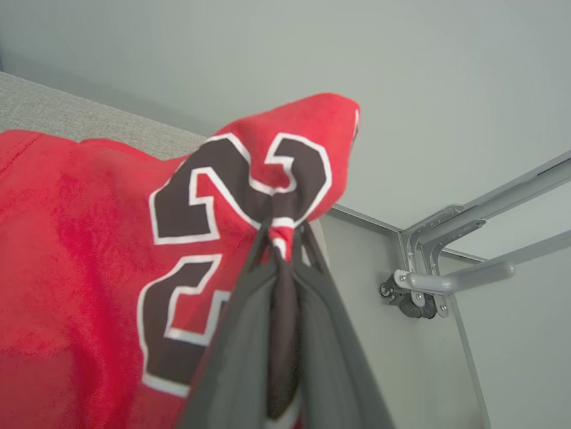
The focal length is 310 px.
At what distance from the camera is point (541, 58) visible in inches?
16.69

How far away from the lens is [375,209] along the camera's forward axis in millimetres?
782

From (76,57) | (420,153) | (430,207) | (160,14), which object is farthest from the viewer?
(430,207)

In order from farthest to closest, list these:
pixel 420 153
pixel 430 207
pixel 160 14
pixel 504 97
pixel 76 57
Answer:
pixel 430 207
pixel 420 153
pixel 504 97
pixel 76 57
pixel 160 14

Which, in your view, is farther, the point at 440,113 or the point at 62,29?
the point at 440,113

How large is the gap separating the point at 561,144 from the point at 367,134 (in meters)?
0.38

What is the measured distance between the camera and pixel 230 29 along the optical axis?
404 millimetres

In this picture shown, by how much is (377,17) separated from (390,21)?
0.060ft

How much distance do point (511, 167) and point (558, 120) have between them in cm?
12.9

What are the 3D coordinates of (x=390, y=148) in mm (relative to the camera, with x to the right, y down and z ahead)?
(203, -128, 590)

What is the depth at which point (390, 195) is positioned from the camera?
723 millimetres

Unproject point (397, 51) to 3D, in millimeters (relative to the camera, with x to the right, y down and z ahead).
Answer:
(158, -232, 425)

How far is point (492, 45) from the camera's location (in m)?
0.41

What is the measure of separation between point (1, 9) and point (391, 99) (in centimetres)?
55.9

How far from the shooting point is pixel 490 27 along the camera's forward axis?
393mm

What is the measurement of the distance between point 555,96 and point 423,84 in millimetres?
232

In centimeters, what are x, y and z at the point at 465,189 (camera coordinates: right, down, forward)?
(41.9, -5.9, 70.1)

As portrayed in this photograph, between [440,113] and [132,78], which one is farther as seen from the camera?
[440,113]

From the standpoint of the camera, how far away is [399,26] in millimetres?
397

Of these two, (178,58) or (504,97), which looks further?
(504,97)

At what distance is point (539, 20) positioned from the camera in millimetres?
379

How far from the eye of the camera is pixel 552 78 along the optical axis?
452mm

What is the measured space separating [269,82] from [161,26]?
164mm
